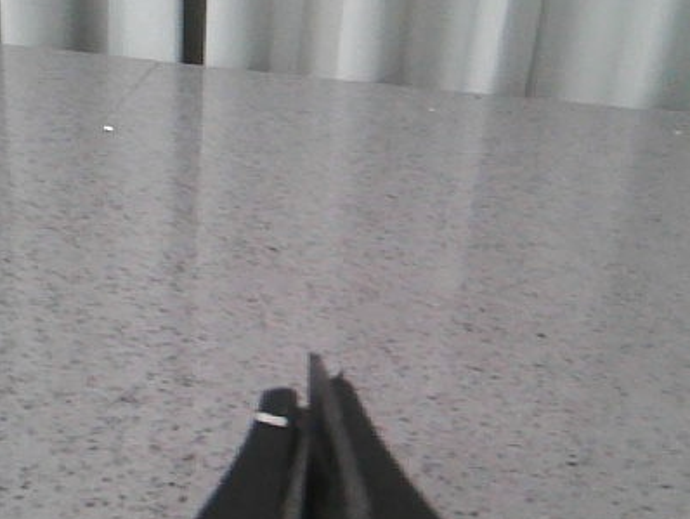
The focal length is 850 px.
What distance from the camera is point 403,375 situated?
1.030 ft

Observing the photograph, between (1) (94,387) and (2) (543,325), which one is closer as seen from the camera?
(1) (94,387)

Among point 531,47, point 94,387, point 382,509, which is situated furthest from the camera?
point 531,47

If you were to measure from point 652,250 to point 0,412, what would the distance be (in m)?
0.328

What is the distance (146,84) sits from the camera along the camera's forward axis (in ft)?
2.122

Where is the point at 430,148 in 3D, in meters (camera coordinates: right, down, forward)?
(0.058, -0.075, 0.576)

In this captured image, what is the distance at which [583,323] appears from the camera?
367 millimetres

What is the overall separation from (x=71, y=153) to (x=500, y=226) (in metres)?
0.246

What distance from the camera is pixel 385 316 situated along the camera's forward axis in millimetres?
353

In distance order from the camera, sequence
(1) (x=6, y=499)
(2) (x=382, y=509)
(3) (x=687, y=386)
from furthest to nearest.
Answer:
(3) (x=687, y=386)
(1) (x=6, y=499)
(2) (x=382, y=509)

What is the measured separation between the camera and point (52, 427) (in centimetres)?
26.3

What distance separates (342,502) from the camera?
8.4 cm

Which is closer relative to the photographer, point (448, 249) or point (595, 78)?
point (448, 249)

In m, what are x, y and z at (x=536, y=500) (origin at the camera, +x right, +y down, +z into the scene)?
(0.056, 0.071, 0.262)

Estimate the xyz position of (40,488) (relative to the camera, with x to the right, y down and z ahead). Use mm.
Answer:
(-85, 64, 239)

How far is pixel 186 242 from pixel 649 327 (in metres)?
0.206

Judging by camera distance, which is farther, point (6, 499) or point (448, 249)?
point (448, 249)

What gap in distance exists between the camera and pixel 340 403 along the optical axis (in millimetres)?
107

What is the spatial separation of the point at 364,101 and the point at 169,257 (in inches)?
12.97

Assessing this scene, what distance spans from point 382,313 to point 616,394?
93 mm

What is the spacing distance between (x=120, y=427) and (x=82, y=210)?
17.6cm

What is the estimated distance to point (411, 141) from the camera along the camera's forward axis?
1.917 ft

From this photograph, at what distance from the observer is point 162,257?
377 mm
